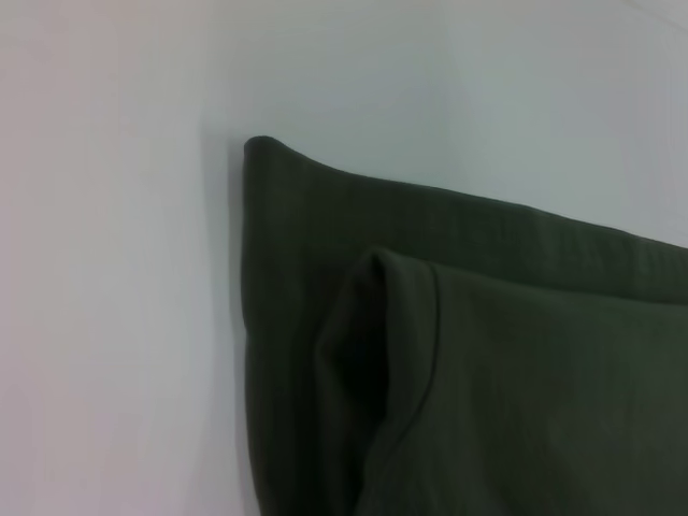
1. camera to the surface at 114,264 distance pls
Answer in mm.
184mm
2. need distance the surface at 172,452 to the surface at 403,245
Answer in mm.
111mm
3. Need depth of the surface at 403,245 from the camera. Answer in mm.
243mm
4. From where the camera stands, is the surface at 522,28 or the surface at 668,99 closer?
the surface at 522,28
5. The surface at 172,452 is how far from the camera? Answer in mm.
177mm
